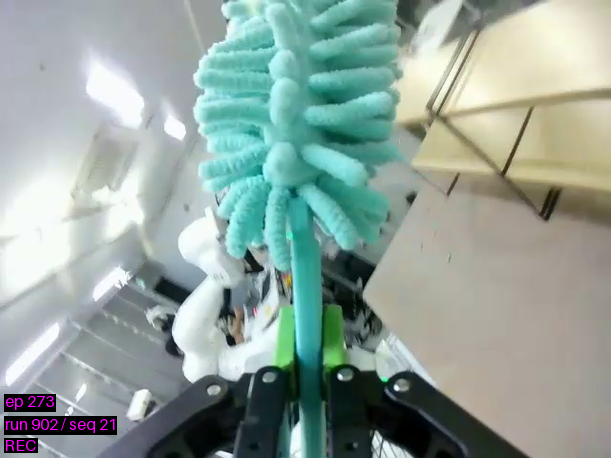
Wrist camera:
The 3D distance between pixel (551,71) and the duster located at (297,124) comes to 36.1 cm.
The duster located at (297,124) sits 9.8 cm from the camera.
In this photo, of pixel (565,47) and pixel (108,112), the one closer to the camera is pixel (565,47).
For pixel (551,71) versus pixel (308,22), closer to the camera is pixel (308,22).
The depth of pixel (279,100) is 9.5 cm.
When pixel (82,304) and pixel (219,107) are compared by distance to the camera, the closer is pixel (219,107).
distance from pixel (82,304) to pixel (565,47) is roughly 475.5 cm
